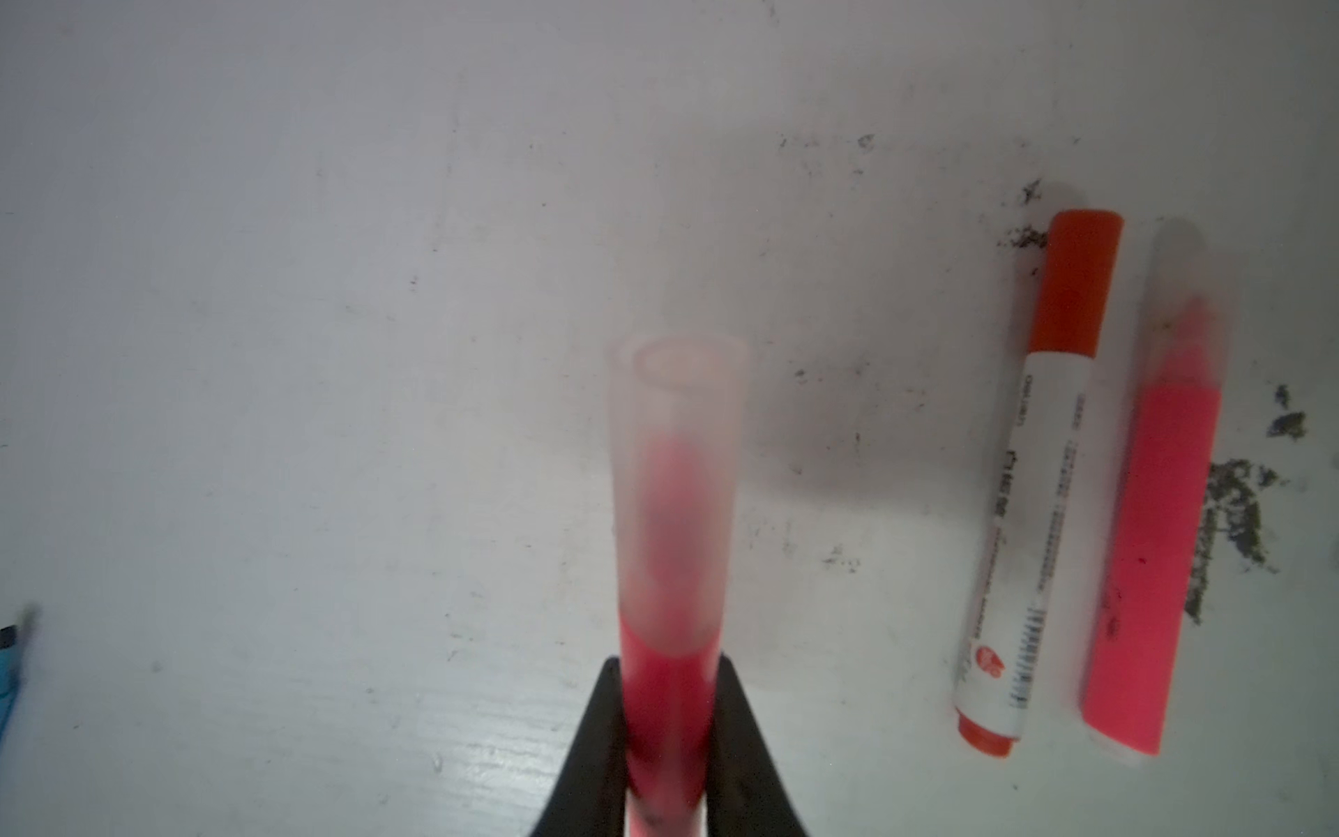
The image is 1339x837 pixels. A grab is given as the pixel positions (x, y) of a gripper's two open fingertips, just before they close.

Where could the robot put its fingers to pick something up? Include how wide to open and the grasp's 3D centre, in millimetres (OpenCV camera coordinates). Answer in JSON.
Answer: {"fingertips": [[955, 466], [1085, 494]], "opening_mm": 36, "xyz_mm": [104, 19, 138]}

